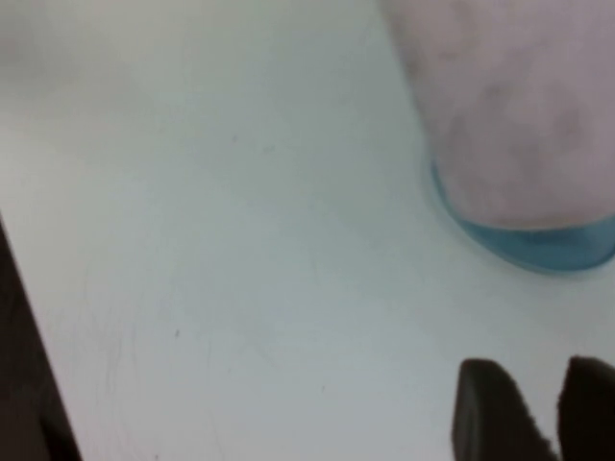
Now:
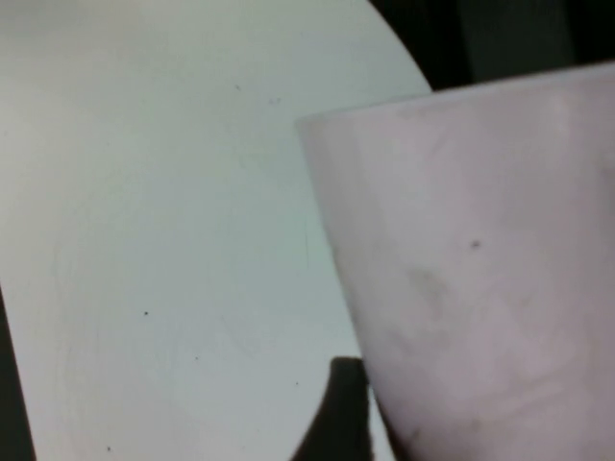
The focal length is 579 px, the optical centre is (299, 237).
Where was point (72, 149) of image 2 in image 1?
[95, 188]
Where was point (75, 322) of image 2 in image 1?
[114, 342]
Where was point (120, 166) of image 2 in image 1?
[141, 202]
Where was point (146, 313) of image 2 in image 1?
[180, 331]
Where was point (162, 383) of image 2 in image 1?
[203, 393]
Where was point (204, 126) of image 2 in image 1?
[213, 166]
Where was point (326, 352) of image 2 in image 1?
[350, 355]
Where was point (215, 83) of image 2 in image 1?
[219, 129]
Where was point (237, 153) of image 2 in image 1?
[246, 188]
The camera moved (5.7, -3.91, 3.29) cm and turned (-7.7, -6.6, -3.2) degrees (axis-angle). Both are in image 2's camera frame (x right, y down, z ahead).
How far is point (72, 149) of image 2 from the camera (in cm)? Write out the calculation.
In image 1: (95, 188)
Lens distortion: small
Corrected for the turn = (95, 188) rotated by (7.7, 6.6, 3.2) degrees = (169, 102)
Shift in x = 169 - 72 = 97 px
Pixels from centre = 169 - 299 = -130 px
Depth = (focal length * move right - pixels from centre * move ahead) / shift = (579 * 5.7 - (-130) * 3.29) / 97 = (3300.3 - (-427.7)) / 97 = 3728 / 97 = 38.4 cm
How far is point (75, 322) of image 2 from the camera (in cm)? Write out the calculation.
In image 1: (114, 342)
Lens distortion: small
Corrected for the turn = (114, 342) rotated by (7.7, 6.6, 3.2) degrees = (184, 253)
Shift in x = 184 - 75 = 109 px
Pixels from centre = 184 - 299 = -115 px
Depth = (focal length * move right - pixels from centre * move ahead) / shift = (579 * 5.7 - (-115) * 3.29) / 109 = (3300.3 - (-378.35)) / 109 = 3678.65 / 109 = 33.7 cm
